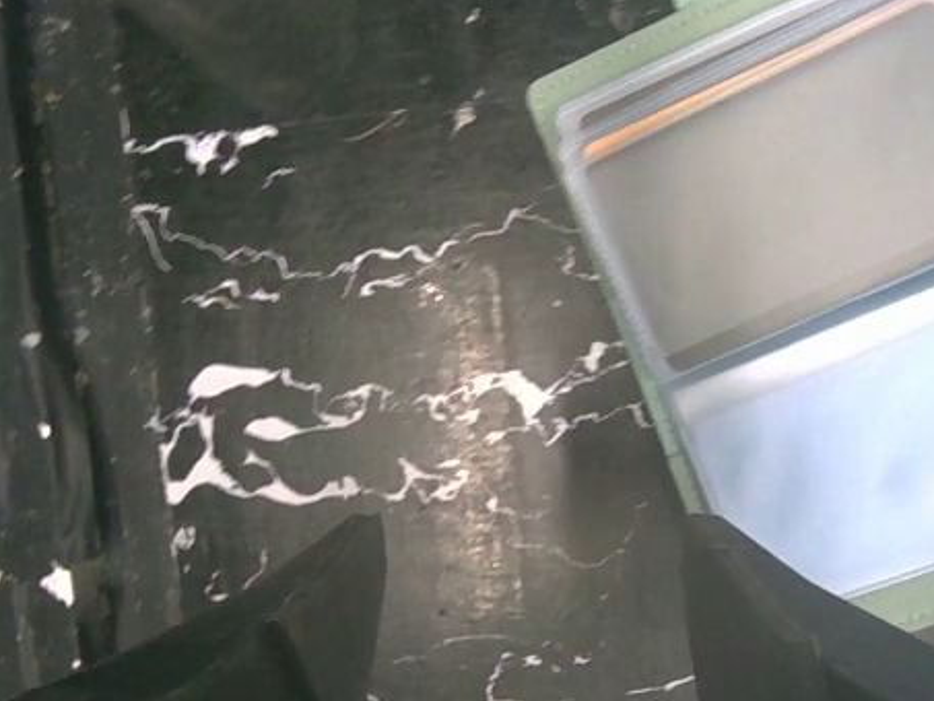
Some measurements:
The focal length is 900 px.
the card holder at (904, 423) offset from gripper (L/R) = 93 mm right
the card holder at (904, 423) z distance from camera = 208 mm
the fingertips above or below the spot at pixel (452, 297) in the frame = below
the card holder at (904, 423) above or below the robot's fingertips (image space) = above
